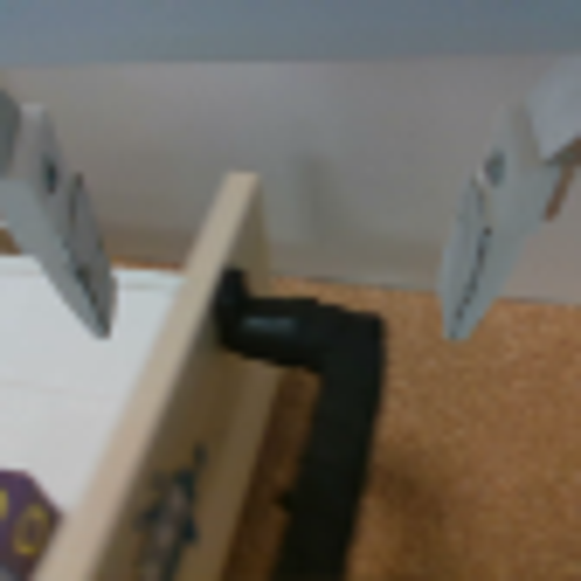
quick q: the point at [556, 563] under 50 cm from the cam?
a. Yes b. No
a

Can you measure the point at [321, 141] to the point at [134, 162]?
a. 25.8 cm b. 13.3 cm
b

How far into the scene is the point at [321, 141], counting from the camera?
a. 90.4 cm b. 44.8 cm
b

